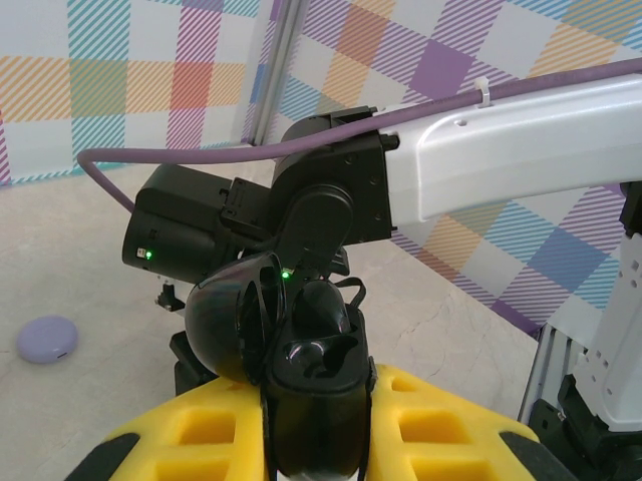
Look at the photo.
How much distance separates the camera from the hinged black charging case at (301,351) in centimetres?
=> 7.9
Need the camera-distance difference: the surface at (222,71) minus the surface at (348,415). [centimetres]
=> 70.7
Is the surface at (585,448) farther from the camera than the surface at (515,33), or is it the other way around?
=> surface at (515,33)
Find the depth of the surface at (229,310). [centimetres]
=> 6.9
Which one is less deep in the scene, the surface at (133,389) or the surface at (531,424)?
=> surface at (133,389)
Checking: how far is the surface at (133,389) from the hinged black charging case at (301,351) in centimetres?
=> 37.0
